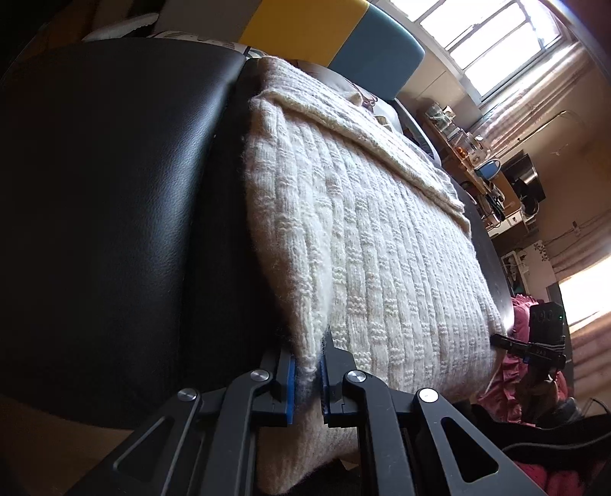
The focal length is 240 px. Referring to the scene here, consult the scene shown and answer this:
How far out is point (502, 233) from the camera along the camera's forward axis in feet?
6.746

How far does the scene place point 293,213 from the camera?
5.39 inches

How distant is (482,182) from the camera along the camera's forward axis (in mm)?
1393

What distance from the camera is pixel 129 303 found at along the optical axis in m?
0.100

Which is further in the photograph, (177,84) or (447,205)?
(447,205)

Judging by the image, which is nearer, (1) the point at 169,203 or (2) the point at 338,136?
(1) the point at 169,203

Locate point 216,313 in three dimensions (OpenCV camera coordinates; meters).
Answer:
(-0.050, 0.026, 0.125)

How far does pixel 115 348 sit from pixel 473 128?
2107 millimetres

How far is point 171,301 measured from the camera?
11.5 centimetres

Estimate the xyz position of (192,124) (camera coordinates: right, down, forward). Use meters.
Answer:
(-0.105, -0.134, 0.171)

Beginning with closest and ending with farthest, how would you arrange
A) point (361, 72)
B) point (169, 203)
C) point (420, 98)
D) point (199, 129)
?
1. point (169, 203)
2. point (199, 129)
3. point (361, 72)
4. point (420, 98)

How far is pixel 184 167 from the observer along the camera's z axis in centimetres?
15.0

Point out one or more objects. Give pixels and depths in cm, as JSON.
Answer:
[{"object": "black padded seat", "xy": [115, 191], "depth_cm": 11.4}, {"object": "cream knitted sweater", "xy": [382, 237], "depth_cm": 20.0}]

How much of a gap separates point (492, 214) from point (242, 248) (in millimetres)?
2029

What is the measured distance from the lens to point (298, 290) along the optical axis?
0.108 m

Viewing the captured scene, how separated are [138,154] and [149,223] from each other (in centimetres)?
6.9

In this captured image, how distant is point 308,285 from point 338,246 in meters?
0.063

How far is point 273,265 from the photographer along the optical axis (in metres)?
0.119
